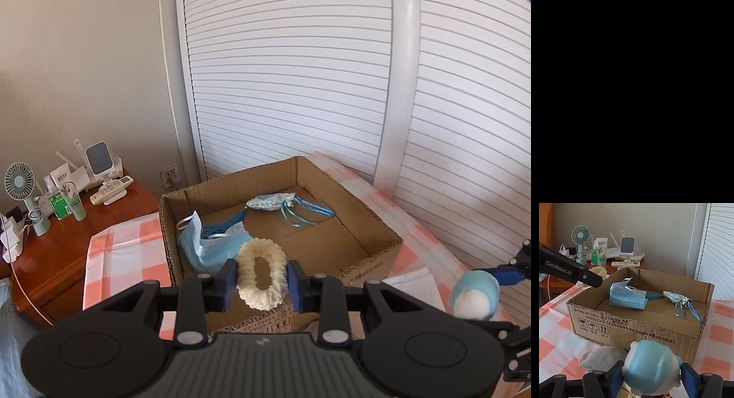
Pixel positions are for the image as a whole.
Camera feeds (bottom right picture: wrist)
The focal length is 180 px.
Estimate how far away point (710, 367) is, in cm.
31.9
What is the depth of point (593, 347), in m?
0.34
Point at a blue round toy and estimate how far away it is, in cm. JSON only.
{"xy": [651, 370], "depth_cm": 11.2}
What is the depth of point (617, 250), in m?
0.94
